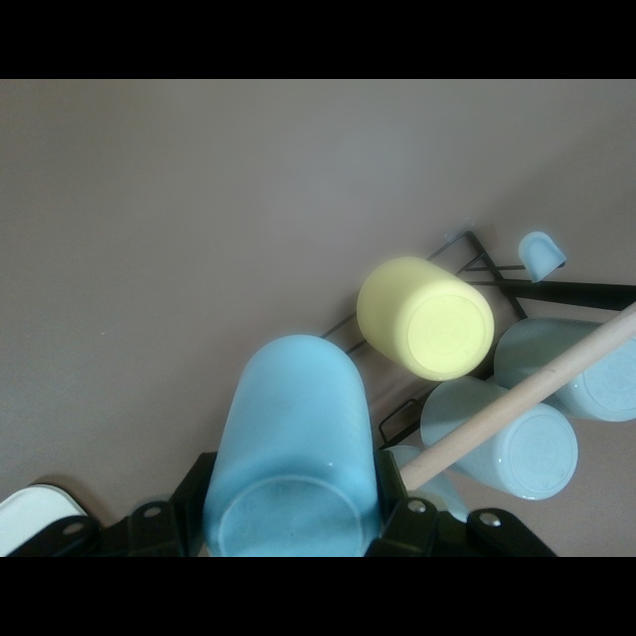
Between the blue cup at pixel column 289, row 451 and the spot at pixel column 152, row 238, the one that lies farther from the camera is the spot at pixel column 152, row 238.
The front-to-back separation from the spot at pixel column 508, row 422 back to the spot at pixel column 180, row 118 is 133 millimetres.
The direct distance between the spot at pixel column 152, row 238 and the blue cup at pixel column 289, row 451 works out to 299 millimetres.
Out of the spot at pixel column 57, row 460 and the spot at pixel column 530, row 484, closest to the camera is the spot at pixel column 530, row 484.
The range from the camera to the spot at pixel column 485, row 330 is 212 millimetres.
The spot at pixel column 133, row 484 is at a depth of 378 millimetres.
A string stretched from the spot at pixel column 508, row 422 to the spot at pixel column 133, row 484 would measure 351 millimetres.
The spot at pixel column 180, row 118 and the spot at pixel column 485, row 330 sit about 311 millimetres from each other.
